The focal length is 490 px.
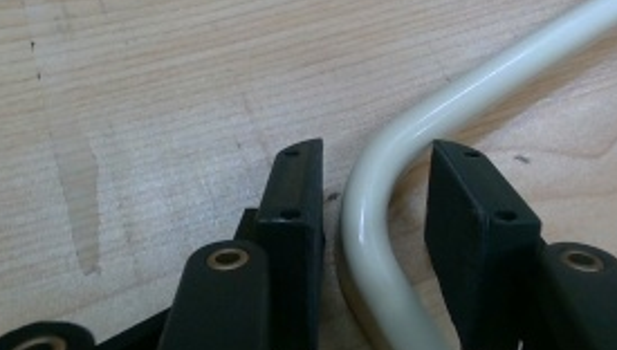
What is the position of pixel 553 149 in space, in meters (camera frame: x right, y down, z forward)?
(0.060, -0.006, 0.116)

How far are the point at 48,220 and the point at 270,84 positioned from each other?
0.061 metres

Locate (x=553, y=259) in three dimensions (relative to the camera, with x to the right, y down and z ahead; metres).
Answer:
(0.035, 0.012, 0.068)

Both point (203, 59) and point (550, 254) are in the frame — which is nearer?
point (550, 254)

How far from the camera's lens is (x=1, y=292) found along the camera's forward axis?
0.356ft

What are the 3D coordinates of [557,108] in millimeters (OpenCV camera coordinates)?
(63, -17, 120)

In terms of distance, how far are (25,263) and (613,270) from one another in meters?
0.114

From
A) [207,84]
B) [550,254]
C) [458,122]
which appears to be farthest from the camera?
[207,84]

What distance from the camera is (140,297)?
0.352 ft

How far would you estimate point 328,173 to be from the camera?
116 mm

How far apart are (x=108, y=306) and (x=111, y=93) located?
0.174 ft

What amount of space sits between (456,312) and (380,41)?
0.252 feet

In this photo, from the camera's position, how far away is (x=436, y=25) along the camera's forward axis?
0.130 meters

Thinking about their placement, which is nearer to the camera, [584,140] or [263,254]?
[263,254]

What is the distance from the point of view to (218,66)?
0.418 ft

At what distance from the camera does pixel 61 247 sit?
112mm

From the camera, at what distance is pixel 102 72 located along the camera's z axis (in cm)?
12.8

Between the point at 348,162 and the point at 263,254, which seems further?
the point at 348,162

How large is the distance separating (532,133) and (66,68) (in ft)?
0.394

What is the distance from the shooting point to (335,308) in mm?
105

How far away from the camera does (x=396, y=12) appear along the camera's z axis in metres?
0.132

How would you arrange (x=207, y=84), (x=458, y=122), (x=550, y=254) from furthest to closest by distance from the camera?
(x=207, y=84) → (x=458, y=122) → (x=550, y=254)
